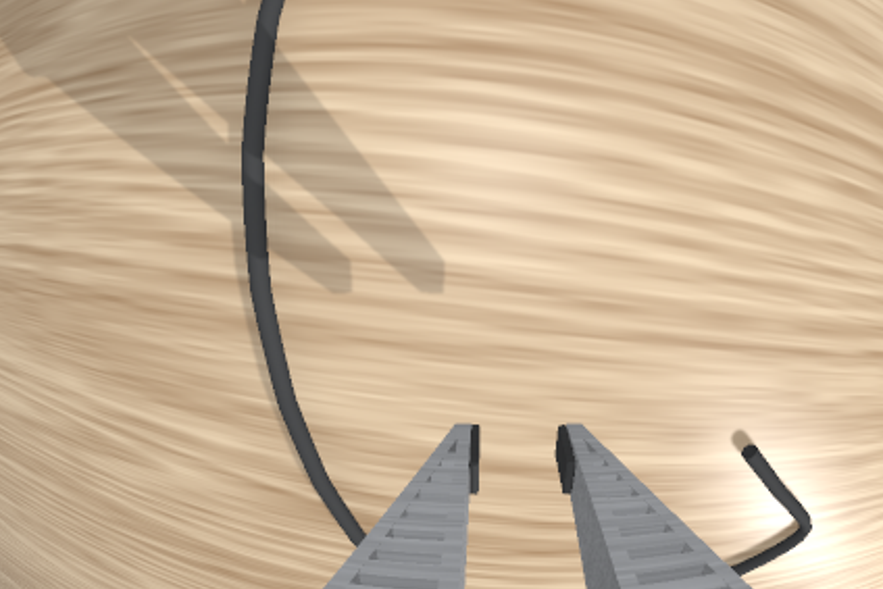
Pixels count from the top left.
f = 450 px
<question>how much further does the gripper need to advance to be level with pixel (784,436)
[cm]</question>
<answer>About 2.8cm.</answer>
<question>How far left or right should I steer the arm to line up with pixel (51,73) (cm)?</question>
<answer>My estimate is 16.7cm left.</answer>
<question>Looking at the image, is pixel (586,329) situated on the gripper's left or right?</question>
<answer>Should be right.</answer>
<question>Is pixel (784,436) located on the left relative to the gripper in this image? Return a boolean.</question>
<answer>False</answer>
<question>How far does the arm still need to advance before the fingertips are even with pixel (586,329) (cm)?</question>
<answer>I'd say 2.7cm.</answer>
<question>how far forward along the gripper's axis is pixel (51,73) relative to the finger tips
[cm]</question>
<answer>Something like 2.3cm.</answer>
